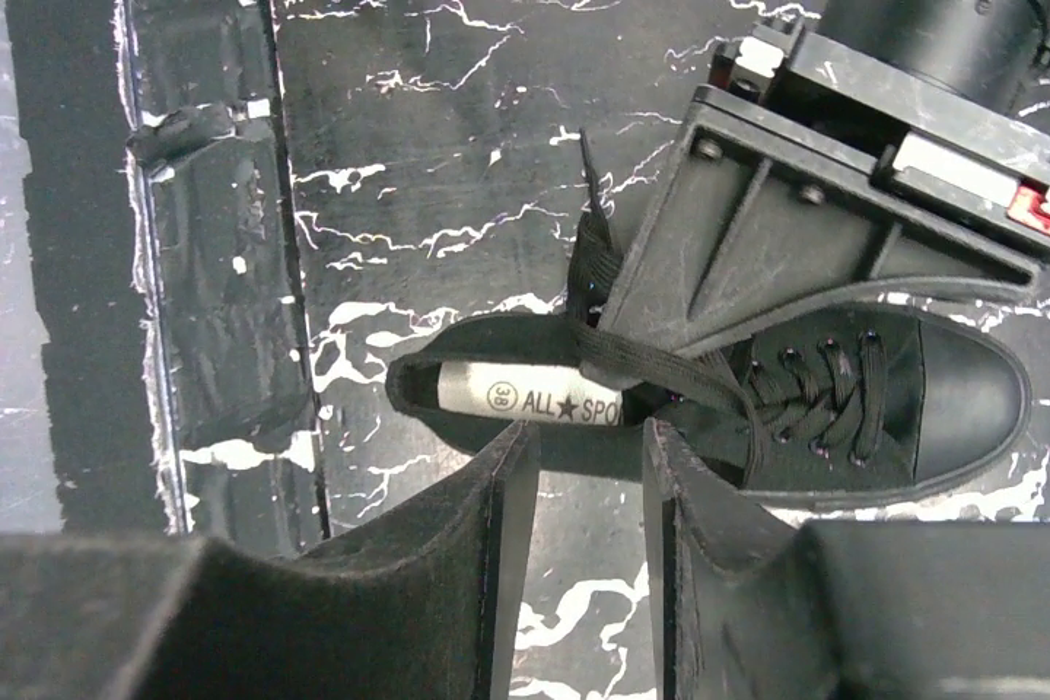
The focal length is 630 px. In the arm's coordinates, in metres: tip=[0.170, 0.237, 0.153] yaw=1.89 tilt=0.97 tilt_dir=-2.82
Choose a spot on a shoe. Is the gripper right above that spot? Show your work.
Shoe: pixel (887, 393)
Spot straight below the gripper: (601, 423)
Error right in the image: about 0.112 m
Error up in the image: about 0.011 m
Image right, in the arm's axes = (cos(yaw), sin(yaw)) = (cos(1.89), sin(1.89)) = (-0.314, 0.949)
Image up, in the arm's axes = (-sin(yaw), cos(yaw)) = (-0.949, -0.314)
Move = error right * image right + error up * image up = 0.112 * (-0.314, 0.949) + 0.011 * (-0.949, -0.314) = (-0.046, 0.103) m
Goal = tip + move = (0.170, 0.237) + (-0.046, 0.103) = (0.124, 0.340) m
Distance to move = sqrt((-0.046)^2 + 0.103^2) = 0.113 m
Lined up (within 0.02 m)? 0.113 >= 0.02, so no
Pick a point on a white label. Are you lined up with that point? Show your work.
White label: pixel (521, 393)
Spot straight below the gripper: (601, 423)
Error right in the image: about -0.028 m
Error up in the image: about 0.013 m
Image right, in the arm's axes = (cos(yaw), sin(yaw)) = (cos(1.89), sin(1.89)) = (-0.314, 0.949)
Image up, in the arm's axes = (-sin(yaw), cos(yaw)) = (-0.949, -0.314)
Move = error right * image right + error up * image up = -0.028 * (-0.314, 0.949) + 0.013 * (-0.949, -0.314) = (-0.004, -0.031) m
Goal = tip + move = (0.170, 0.237) + (-0.004, -0.031) = (0.166, 0.206) m
Distance to move = sqrt((-0.004)^2 + (-0.031)^2) = 0.031 m
Lined up (within 0.02 m)? 0.031 >= 0.02, so no
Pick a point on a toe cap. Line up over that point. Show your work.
Toe cap: pixel (976, 393)
Spot straight below the gripper: (601, 423)
Error right in the image: about 0.146 m
Error up in the image: about 0.011 m
Image right, in the arm's axes = (cos(yaw), sin(yaw)) = (cos(1.89), sin(1.89)) = (-0.314, 0.949)
Image up, in the arm's axes = (-sin(yaw), cos(yaw)) = (-0.949, -0.314)
Move = error right * image right + error up * image up = 0.146 * (-0.314, 0.949) + 0.011 * (-0.949, -0.314) = (-0.056, 0.135) m
Goal = tip + move = (0.170, 0.237) + (-0.056, 0.135) = (0.114, 0.372) m
Distance to move = sqrt((-0.056)^2 + 0.135^2) = 0.146 m
Lined up already (within 0.02 m)? 0.146 >= 0.02, so no
